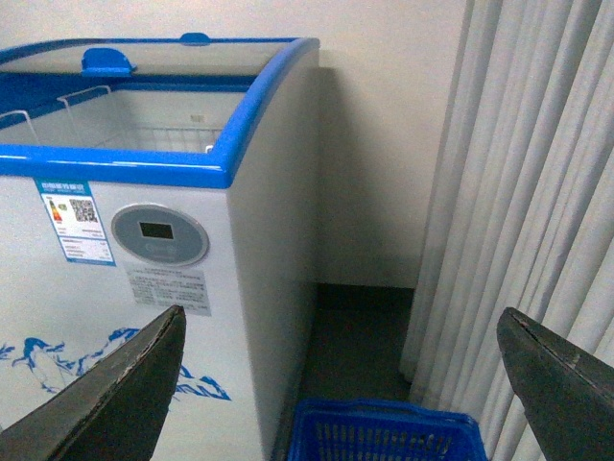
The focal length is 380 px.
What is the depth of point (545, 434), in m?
0.083
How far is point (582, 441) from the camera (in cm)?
7.3
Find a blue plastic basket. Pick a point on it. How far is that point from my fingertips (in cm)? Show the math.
Where the fingertips would meet: pixel (337, 321), depth: about 10.0 cm
Blue plastic basket: pixel (384, 433), depth: about 70.8 cm
Forward = object depth - fingertip depth = 70.8 - 10.0 = 60.8 cm
Right of the fingertips: about 13.6 cm
Down from the fingertips: about 34.8 cm
Straight-line distance = sqrt(forward^2 + right^2 + down^2) = sqrt(60.8^2 + 13.6^2 + 34.8^2) = 71.4 cm
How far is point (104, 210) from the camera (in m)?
0.416
